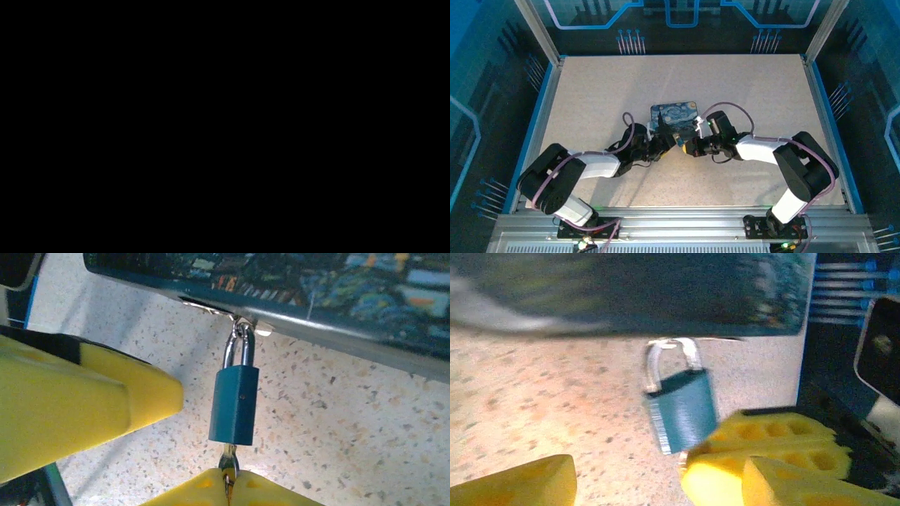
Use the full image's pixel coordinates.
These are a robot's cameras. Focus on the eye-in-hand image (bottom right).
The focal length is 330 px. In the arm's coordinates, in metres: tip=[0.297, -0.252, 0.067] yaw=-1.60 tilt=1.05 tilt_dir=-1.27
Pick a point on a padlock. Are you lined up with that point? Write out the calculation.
Padlock: pixel (679, 408)
Where the gripper would land if lowered straight down: (531, 429)
Offset right in the image: about 0.022 m
Offset up in the image: about 0.013 m
Image right, in the arm's axes = (cos(yaw), sin(yaw)) = (cos(-1.60), sin(-1.60)) = (-0.029, -1.000)
Image up, in the arm's axes = (-sin(yaw), cos(yaw)) = (1.000, -0.029)
Move = offset right * image right + offset up * image up = 0.022 * (-0.029, -1.000) + 0.013 * (1.000, -0.029) = (0.012, -0.022) m
Target = tip + move = (0.297, -0.252) + (0.012, -0.022) = (0.309, -0.274) m
Distance to move = sqrt(0.012^2 + (-0.022)^2) = 0.025 m
Lined up (within 0.02 m)? 0.025 >= 0.02, so no
